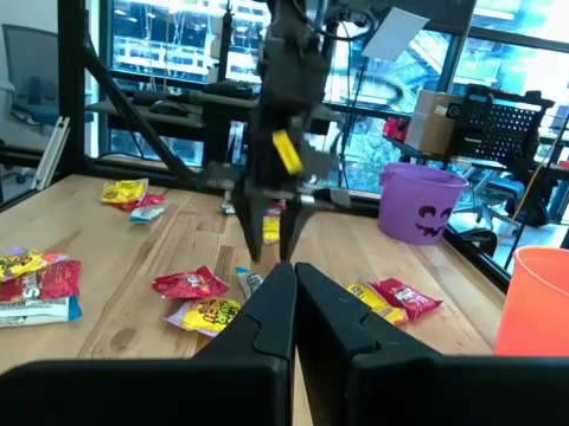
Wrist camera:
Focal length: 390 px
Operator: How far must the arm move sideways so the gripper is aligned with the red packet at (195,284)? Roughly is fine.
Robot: 8cm left
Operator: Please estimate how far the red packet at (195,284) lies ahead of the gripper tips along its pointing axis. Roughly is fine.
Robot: ~25cm
